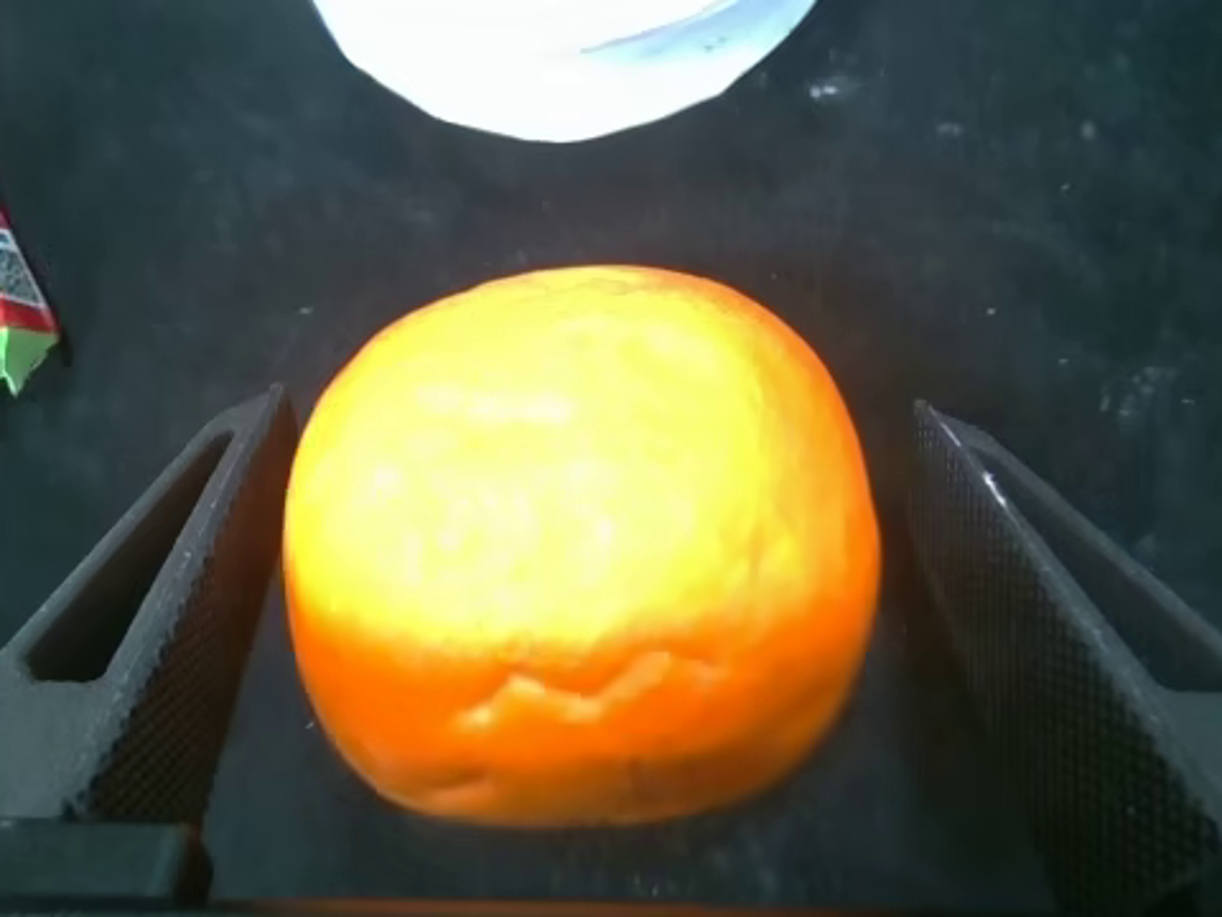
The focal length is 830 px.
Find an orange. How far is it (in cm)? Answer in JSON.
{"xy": [581, 531], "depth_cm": 7.2}
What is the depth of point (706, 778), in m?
0.078
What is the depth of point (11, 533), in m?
0.153
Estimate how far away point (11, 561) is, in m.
0.153
